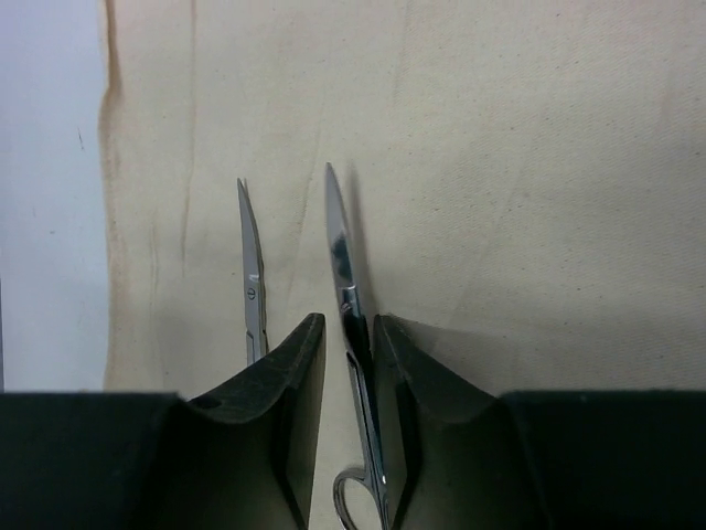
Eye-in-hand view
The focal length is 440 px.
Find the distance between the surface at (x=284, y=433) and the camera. Roughly 7.2 cm from the viewpoint.
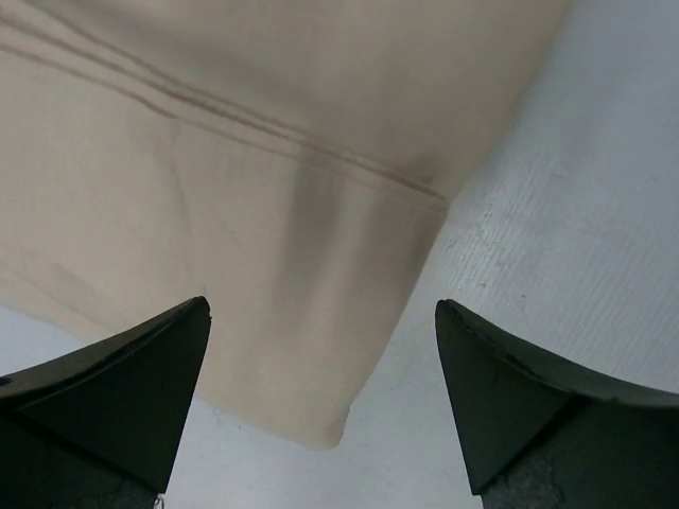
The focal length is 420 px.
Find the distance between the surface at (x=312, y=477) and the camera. Roughly 32.9 cm from the viewpoint.
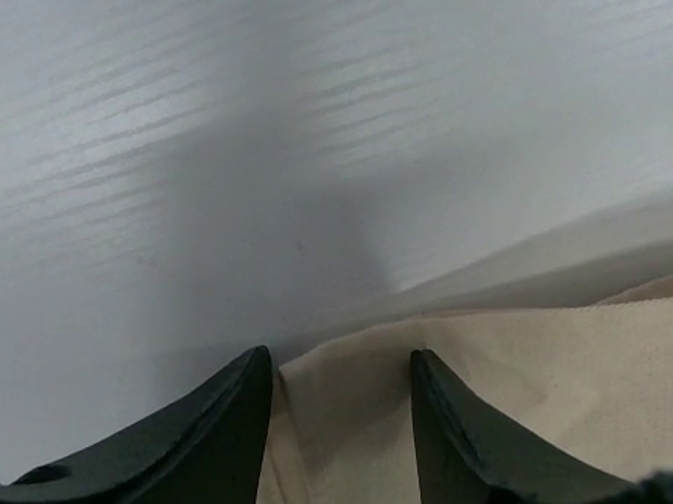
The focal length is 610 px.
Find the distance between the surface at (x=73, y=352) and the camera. Roughly 14.6 cm from the viewpoint.
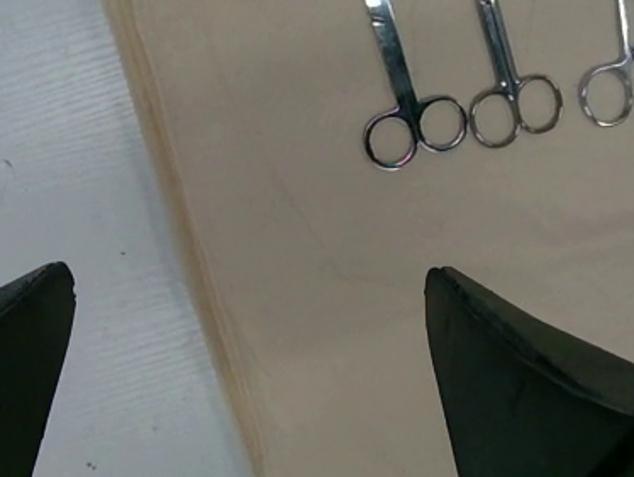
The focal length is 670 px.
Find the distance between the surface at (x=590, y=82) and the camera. Roughly 34.0 cm from the viewpoint.
